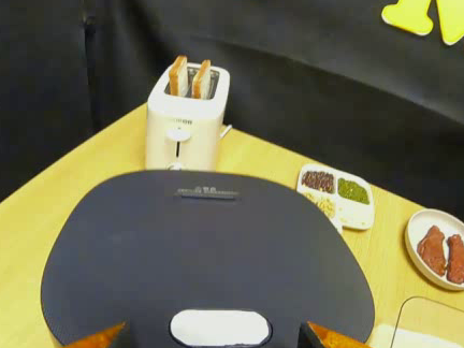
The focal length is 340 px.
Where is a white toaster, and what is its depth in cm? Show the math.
Position in the image: (183, 119)
Endpoints: (146, 116), (222, 118)
Apparent span = sqrt((222 - 146)^2 + (118 - 116)^2) = 76 px
Actual span: about 11.2 cm
Distance from the camera = focal length * actual span / apparent span = 340 * 11.2 / 76 = 50.1 cm
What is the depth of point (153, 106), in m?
0.476
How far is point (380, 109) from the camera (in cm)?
66.2
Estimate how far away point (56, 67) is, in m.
0.739
